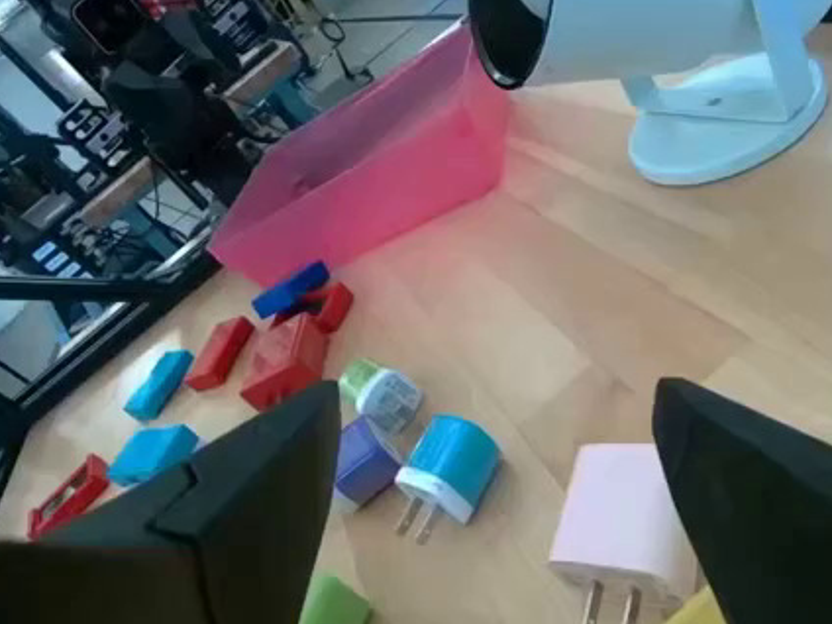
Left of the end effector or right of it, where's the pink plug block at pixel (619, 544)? Easy: right.
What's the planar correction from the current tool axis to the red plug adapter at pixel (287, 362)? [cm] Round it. The gripper should go 11 cm to the left and 12 cm down.
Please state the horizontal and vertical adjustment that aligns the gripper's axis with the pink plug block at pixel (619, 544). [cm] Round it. The sideways and vertical offset from the gripper's axis to the pink plug block at pixel (619, 544) is 4 cm to the right and 8 cm down.
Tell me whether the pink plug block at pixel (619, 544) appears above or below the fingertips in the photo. The pink plug block at pixel (619, 544) appears below the fingertips in the photo.
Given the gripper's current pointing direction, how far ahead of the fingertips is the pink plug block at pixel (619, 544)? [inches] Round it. About 2 in.
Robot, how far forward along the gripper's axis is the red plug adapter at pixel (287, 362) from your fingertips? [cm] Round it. Around 26 cm forward.
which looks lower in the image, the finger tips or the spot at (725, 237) The finger tips are lower in the image.
